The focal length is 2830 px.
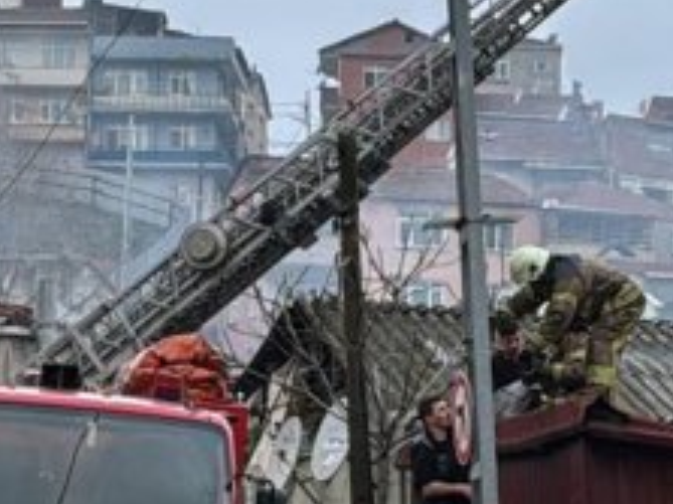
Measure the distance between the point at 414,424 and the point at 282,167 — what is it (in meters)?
13.1

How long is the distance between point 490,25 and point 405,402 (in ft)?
45.7

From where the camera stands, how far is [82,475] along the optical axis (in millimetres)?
13327

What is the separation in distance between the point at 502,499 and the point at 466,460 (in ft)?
12.8

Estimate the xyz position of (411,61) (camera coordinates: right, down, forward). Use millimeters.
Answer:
(1029, -2593, 38553)

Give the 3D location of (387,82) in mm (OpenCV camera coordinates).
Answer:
(695, -2290, 38320)

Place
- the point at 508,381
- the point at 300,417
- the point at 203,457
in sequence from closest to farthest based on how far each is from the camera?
the point at 203,457 → the point at 508,381 → the point at 300,417

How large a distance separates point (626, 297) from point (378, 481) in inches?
260

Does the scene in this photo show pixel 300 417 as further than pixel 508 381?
Yes

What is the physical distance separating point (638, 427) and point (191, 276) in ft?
71.4

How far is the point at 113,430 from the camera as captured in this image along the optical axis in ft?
44.3

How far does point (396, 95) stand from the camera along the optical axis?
3842 cm

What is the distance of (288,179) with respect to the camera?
3886 centimetres

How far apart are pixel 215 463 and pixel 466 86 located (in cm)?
312

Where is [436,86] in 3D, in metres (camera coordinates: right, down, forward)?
(1.37, -2.27, 38.74)

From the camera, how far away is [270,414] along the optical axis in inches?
1254

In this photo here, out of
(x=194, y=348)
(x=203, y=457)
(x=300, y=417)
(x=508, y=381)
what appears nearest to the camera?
(x=203, y=457)

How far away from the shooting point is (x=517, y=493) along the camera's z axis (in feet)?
65.8

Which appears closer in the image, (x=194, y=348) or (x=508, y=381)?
(x=194, y=348)

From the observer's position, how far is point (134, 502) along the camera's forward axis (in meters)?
13.3

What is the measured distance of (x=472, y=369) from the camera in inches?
604

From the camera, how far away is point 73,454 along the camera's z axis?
1337 centimetres
